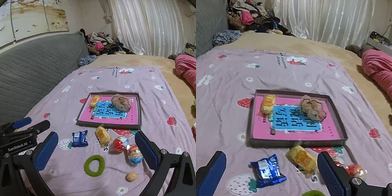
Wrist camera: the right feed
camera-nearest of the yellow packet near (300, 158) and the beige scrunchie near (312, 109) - the yellow packet
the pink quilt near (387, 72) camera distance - 82.4cm
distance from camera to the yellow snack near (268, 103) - 47.0cm
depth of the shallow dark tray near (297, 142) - 36.4cm
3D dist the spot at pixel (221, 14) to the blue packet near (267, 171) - 156.3cm
